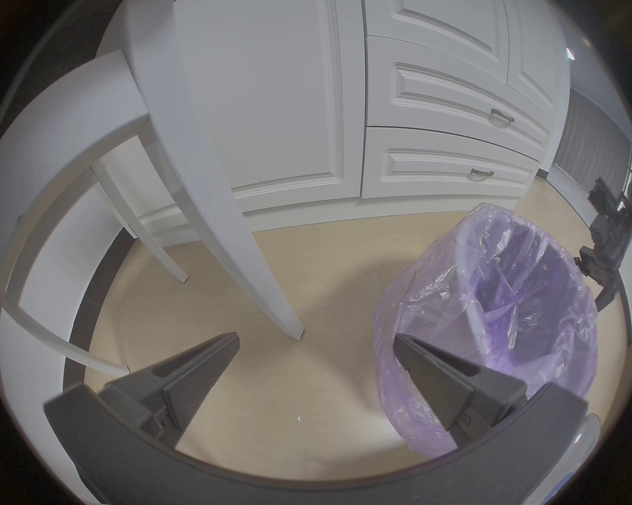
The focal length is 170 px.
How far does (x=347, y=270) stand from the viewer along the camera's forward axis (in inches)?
15.59

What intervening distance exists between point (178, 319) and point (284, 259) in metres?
0.320

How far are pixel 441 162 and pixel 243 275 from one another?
511mm

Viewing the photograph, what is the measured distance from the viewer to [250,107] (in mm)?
246

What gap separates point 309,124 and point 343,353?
0.441 meters

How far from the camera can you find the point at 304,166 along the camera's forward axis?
35.6 cm

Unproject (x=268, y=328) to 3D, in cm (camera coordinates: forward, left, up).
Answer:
(32.3, 9.5, -15.3)

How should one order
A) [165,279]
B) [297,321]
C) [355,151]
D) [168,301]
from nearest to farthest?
[297,321] < [355,151] < [168,301] < [165,279]

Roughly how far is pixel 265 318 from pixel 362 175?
39.8 cm

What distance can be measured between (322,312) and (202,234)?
0.290m

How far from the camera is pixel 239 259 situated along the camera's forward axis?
0.115 metres

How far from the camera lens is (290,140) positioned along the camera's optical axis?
30.8 cm

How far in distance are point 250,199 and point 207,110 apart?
0.745 ft

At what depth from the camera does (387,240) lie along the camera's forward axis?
44.3cm

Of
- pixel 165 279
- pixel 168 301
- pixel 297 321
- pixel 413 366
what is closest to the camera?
pixel 413 366

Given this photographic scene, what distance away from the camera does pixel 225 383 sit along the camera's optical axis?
25.2 centimetres

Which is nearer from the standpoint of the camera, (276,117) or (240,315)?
(276,117)

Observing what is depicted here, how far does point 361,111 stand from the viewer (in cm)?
26.8

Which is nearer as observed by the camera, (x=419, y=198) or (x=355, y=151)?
(x=355, y=151)

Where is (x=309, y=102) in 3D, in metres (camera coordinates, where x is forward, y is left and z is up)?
(0.252, 0.010, 0.279)

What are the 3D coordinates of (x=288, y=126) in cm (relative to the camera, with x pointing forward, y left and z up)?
(28.5, 5.3, 24.9)

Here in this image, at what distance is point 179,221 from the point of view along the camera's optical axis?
1.398 feet

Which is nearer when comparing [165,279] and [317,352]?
[317,352]
